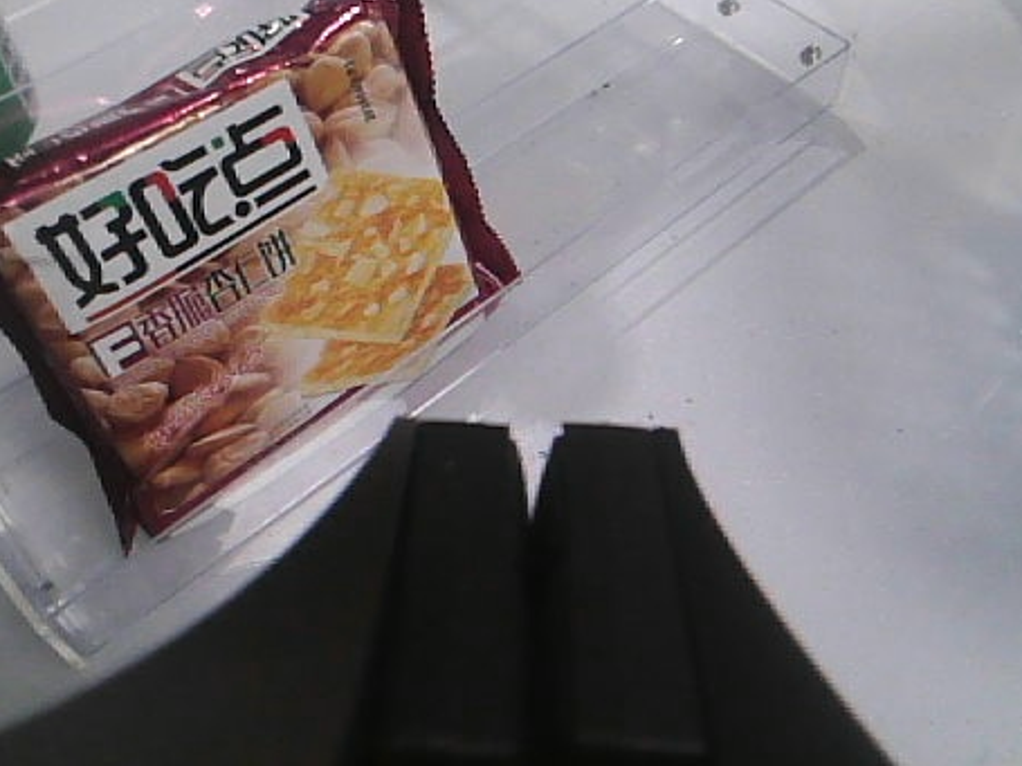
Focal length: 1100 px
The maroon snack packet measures 13.8 cm across.
